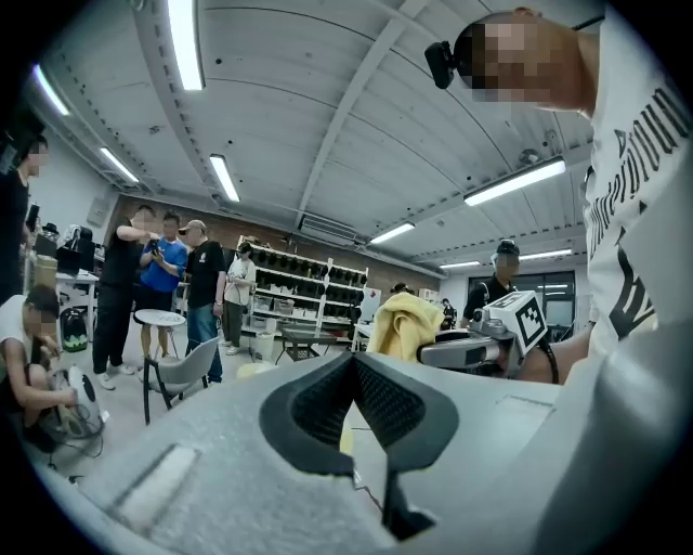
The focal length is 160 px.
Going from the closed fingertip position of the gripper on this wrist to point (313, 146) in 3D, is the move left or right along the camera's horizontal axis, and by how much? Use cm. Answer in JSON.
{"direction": "left", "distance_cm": 47.5}

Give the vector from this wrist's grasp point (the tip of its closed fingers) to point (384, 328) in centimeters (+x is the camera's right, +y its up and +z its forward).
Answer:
(3.9, -2.1, 10.0)

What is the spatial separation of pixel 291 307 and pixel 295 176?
2.601 m

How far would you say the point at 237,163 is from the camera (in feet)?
6.851

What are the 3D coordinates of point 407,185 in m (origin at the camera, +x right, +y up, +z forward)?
(0.884, 1.332, 2.246)

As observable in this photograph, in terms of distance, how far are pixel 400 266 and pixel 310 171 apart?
13.729ft

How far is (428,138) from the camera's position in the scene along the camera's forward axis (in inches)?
54.13

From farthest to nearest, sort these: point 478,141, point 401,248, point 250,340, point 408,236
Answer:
point 401,248
point 408,236
point 250,340
point 478,141

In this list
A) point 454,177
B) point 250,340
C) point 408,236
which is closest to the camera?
point 454,177

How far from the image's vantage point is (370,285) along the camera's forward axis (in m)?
4.942

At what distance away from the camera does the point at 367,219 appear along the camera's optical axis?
11.833 ft

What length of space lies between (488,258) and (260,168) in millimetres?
6175

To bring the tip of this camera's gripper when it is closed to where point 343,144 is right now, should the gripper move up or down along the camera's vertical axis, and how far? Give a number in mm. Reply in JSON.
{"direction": "up", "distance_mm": 1629}

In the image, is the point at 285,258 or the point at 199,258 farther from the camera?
the point at 285,258

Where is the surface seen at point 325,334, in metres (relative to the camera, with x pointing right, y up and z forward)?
(-0.337, -0.855, 2.190)

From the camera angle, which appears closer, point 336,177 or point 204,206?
point 336,177

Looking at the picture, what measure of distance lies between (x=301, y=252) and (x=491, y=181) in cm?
415.8

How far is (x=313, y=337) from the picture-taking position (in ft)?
6.346

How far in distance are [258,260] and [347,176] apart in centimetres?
249.0

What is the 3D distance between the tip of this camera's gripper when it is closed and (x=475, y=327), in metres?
0.226

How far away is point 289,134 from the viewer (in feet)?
5.246

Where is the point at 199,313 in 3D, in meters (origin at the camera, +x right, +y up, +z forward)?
(-1.446, -0.392, 1.231)

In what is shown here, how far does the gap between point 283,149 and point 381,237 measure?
98.90 inches

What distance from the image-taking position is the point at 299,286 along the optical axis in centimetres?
361.4

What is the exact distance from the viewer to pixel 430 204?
2554 mm

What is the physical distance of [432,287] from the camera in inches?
233.77

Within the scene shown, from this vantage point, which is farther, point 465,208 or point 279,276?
point 279,276
